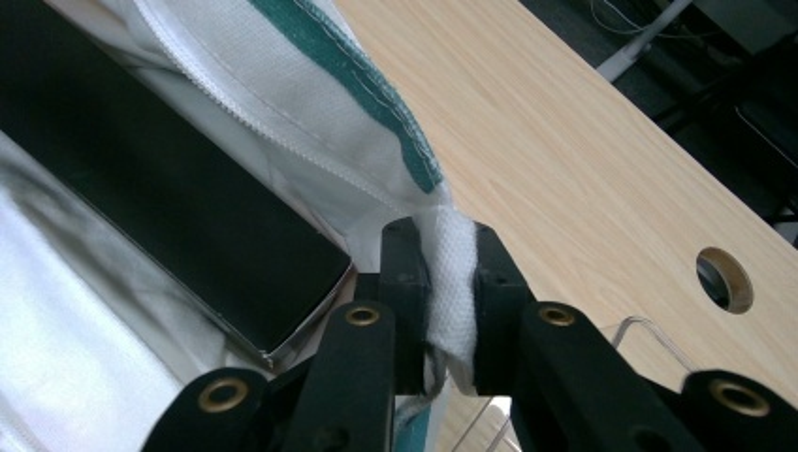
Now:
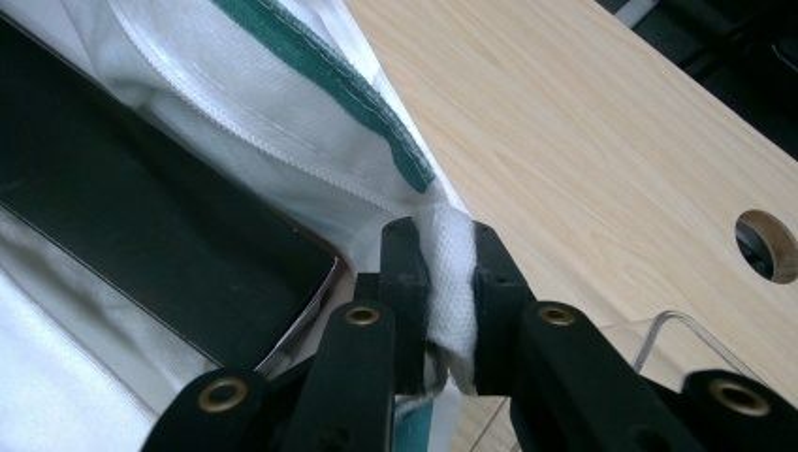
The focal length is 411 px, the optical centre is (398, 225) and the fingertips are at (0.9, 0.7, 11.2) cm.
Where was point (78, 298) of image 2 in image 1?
[112, 281]
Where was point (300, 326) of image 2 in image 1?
[311, 321]
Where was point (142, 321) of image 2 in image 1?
[167, 305]
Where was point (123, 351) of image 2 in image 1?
[152, 329]
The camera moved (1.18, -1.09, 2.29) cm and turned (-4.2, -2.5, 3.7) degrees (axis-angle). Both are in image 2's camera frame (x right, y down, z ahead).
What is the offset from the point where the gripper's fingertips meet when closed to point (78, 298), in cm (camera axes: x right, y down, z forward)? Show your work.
Match in image 1: (112, 281)
Lens distortion: small
Without the rotation = (112, 281) rotated by (4.2, 2.5, -3.7) degrees = (143, 266)
Parallax in x = 143 - 78 = 65 px
Pixels from centre = 143 - 398 = -255 px
Depth = (focal length * move right - pixels from centre * move ahead) / parallax = (411 * 1.18 - (-255) * 2.29) / 65 = (484.98 - (-583.95)) / 65 = 1068.93 / 65 = 16.4 cm
Right of the camera ≈ -12.9 cm
Down from the camera ≈ 3.0 cm
From the fingertips = (right, down, depth) - fingertips = (-12.9, 3.0, 16.4) - (0.9, 0.7, 11.2) = (-13.8, 2.3, 5.2) cm
Between the fingers? no
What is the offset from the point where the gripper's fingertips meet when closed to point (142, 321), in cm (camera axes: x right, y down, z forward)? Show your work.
Match in image 1: (167, 305)
Lens distortion: small
Without the rotation = (167, 305) rotated by (4.2, 2.5, -3.7) degrees = (197, 286)
Parallax in x = 197 - 142 = 55 px
Pixels from centre = 197 - 398 = -201 px
Depth = (focal length * move right - pixels from centre * move ahead) / parallax = (411 * 1.18 - (-201) * 2.29) / 55 = (484.98 - (-460.29)) / 55 = 945.27 / 55 = 17.2 cm
Right of the camera = (x - centre x) * depth / focal length = (142 - 398) * 17.2 / 411 = -10.7 cm
Down from the camera = (y - centre y) * depth / focal length = (321 - 225) * 17.2 / 411 = 4.0 cm
From the fingertips = (right, down, depth) - fingertips = (-10.7, 4.0, 17.2) - (0.9, 0.7, 11.2) = (-11.6, 3.3, 6.0) cm
Between the fingers? no
